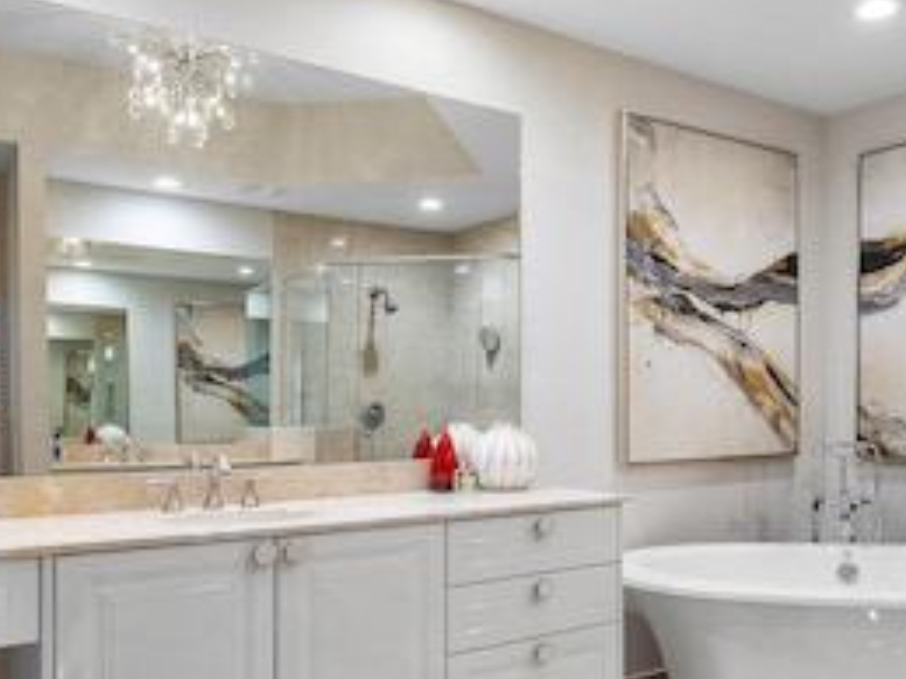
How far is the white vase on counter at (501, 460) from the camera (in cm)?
292.6
